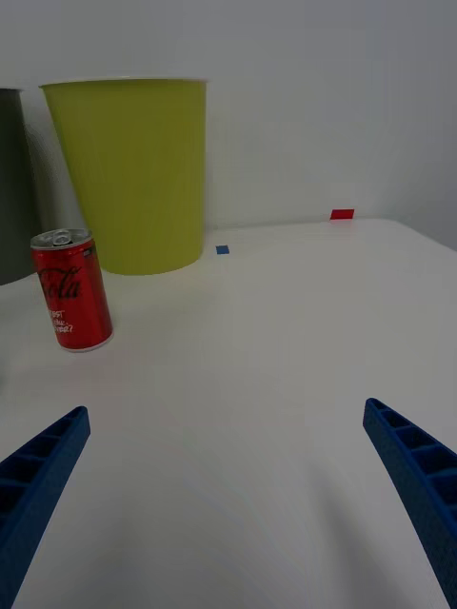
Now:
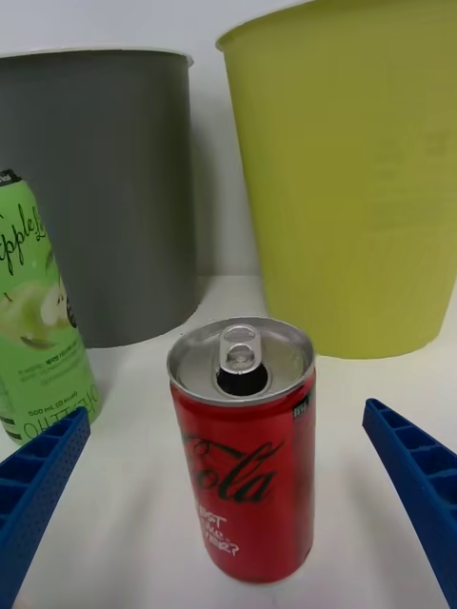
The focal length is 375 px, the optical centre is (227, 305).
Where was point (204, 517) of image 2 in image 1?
[54, 317]
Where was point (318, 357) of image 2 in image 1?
[127, 276]
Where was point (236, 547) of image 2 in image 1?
[71, 326]
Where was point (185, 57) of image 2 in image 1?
[15, 89]
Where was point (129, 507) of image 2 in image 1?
[15, 345]
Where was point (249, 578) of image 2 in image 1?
[80, 345]
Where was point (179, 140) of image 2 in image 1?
[19, 143]
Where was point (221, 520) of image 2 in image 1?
[62, 312]
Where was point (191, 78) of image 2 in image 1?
[23, 97]
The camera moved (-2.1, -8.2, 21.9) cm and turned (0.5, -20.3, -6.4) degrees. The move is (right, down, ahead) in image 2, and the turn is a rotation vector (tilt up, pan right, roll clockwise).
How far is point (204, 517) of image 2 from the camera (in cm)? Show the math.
In image 1: (54, 317)
Lens distortion: small
Without the rotation = (54, 317) rotated by (-0.5, 20.3, 6.4) degrees = (197, 308)
Disparity in y = 308 - 517 = -209 px
Pixels from centre = 308 - 305 = 3 px
Depth = (focal length × move down - pixels from centre × move ahead) / disparity = (375 × (-8.2) - 3 × 21.9) / (-209) = (-3075 - 65.7) / (-209) = -3140.7 / (-209) = 15.0 cm
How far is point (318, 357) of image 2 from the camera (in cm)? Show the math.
In image 1: (127, 276)
Lens distortion: small
Without the rotation = (127, 276) rotated by (-0.5, 20.3, 6.4) degrees = (266, 277)
Disparity in y = 277 - 357 = -80 px
Pixels from centre = 277 - 305 = -28 px
Depth = (focal length × move down - pixels from centre × move ahead) / disparity = (375 × (-8.2) - (-28) × 21.9) / (-80) = (-3075 - (-613.2)) / (-80) = -2461.8 / (-80) = 30.8 cm
